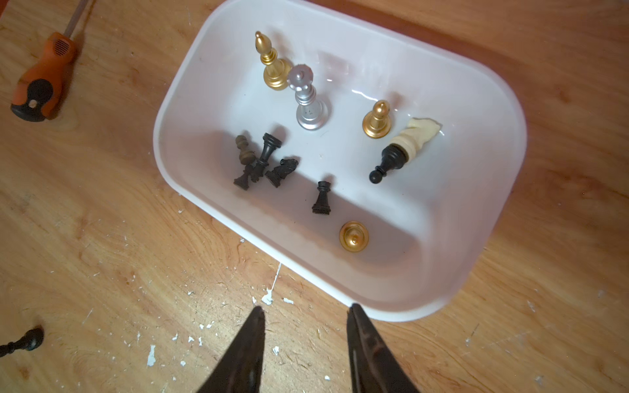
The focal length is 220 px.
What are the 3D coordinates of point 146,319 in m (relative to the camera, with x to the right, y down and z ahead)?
(-0.173, 0.128, 0.237)

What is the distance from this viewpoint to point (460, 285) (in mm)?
127

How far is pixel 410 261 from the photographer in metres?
0.194

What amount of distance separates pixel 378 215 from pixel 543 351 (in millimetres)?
153

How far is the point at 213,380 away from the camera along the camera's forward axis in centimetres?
6.1

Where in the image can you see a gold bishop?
(270, 61)

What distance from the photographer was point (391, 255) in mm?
196

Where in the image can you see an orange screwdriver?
(44, 85)

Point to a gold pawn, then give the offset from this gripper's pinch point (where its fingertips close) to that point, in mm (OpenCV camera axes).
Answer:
(377, 120), offset (58, -107, 91)

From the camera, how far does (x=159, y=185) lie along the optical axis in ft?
0.829

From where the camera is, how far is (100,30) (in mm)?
299

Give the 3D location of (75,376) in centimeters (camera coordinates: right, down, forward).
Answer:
(-25.8, 19.2, 24.5)

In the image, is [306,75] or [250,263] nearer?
[306,75]

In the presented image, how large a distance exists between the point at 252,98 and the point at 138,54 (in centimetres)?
17.8

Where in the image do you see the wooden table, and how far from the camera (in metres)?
(102,221), 0.262 metres

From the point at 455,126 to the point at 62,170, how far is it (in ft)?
1.478

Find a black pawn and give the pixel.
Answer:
[388,162]

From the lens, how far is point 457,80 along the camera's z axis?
15.0 cm

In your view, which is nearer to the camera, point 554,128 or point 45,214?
point 554,128

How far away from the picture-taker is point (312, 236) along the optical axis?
0.212m

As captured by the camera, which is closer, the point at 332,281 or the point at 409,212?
the point at 332,281

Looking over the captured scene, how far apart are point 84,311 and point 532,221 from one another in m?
0.459

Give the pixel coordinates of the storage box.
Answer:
(453, 262)
